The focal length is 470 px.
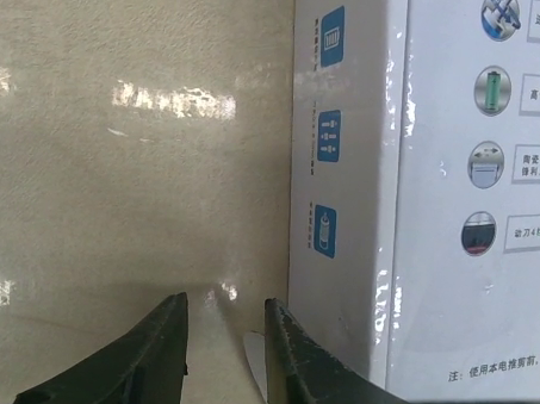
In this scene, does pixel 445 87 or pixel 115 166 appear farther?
pixel 115 166

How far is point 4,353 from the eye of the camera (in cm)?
14.7

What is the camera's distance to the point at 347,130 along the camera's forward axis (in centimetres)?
13.6

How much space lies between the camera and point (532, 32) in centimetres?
13.5

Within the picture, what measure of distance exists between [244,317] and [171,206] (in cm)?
5.2

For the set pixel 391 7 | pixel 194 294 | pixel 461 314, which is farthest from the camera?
pixel 194 294

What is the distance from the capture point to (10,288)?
146 mm

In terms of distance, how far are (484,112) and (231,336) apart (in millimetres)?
116

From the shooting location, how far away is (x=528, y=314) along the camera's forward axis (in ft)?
0.488

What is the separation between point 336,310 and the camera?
0.470 feet

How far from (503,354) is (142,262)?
123 mm

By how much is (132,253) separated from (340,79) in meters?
0.089

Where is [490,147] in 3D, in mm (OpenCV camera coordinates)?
(62, -15, 135)

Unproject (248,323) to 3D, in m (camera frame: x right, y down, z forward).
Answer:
(-0.008, 0.048, 0.179)

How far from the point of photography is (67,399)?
7.0 cm

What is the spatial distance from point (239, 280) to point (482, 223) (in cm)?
8.6

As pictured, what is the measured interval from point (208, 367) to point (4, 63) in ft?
0.410

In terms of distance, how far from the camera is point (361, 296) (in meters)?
0.131

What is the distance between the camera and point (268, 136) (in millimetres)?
173

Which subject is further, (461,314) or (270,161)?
(270,161)

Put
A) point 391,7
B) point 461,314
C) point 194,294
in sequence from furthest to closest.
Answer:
1. point 194,294
2. point 461,314
3. point 391,7

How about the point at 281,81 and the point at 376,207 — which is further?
the point at 281,81

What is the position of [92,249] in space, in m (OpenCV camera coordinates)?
(-0.060, 0.016, 0.154)
